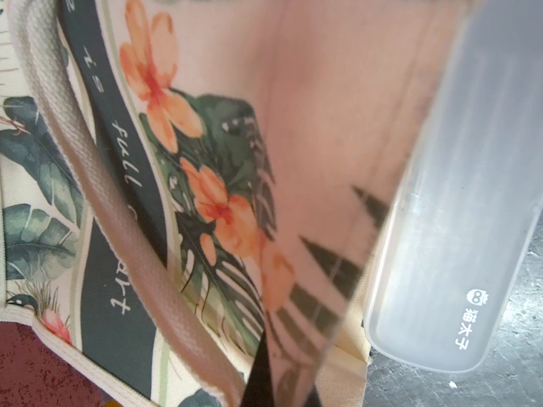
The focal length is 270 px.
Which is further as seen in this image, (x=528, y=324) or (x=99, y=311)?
(x=99, y=311)

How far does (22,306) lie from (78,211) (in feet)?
0.534

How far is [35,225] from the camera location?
21.9 cm

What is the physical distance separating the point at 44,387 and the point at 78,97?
0.500 meters

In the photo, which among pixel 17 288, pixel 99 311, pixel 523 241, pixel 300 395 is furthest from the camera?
pixel 17 288

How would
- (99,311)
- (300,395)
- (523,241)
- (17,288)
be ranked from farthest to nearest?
(17,288), (99,311), (523,241), (300,395)

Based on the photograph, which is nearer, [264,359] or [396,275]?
[264,359]

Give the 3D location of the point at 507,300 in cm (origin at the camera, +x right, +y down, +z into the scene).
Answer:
(14.6, 5.6, 16.6)

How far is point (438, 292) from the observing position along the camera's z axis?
0.539ft

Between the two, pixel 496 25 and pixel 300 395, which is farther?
pixel 496 25

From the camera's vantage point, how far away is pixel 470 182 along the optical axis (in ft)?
0.493

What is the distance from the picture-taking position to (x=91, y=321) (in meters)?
0.217

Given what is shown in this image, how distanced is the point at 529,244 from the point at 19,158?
345 millimetres

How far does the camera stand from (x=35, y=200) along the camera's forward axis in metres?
0.210

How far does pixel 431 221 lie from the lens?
0.518ft

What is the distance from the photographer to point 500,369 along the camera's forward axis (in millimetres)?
180

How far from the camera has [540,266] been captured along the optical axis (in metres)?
0.158

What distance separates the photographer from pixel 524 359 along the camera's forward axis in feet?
0.565

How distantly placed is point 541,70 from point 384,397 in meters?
0.233

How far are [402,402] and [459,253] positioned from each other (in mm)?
131

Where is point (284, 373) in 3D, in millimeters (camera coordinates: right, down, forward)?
(4, 42, 75)

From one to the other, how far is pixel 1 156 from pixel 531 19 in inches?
13.65

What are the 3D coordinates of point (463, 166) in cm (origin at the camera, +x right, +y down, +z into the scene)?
(10.9, -2.0, 14.9)
